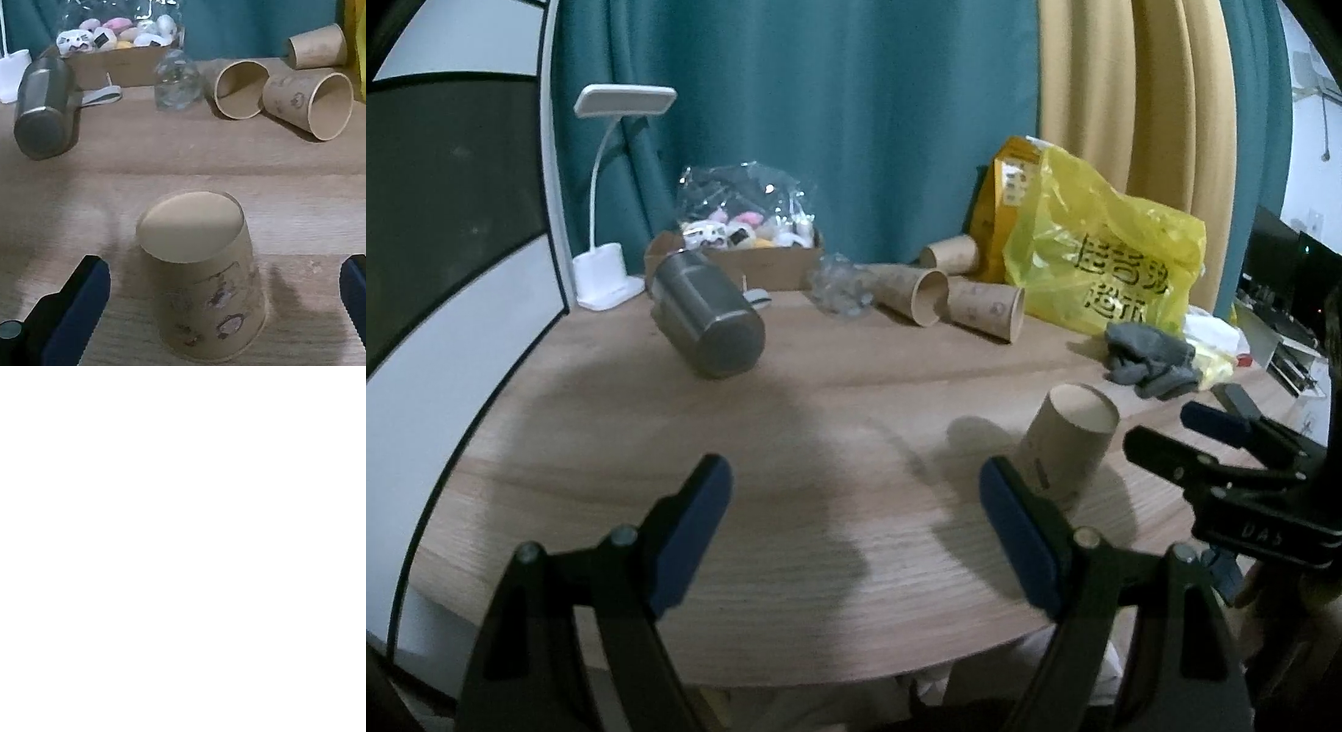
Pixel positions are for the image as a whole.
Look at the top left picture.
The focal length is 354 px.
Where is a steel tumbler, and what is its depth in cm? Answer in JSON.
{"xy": [44, 114], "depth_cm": 34.8}
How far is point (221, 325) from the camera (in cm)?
16.6
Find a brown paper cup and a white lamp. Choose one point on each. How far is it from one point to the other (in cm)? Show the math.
Brown paper cup: at (206, 280), depth ≈ 15.0 cm
White lamp: at (10, 74), depth ≈ 56.7 cm
Offset across the image ≈ 45.8 cm
Depth offset = 56.7 − 15.0 = 41.7 cm
Straight-line distance = √(offset across the image² + depth offset²) = √(45.8² + 41.7²) = 61.9 cm
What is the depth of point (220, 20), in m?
0.59
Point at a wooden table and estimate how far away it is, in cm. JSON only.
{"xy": [345, 189], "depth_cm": 29.3}
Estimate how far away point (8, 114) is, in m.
0.52
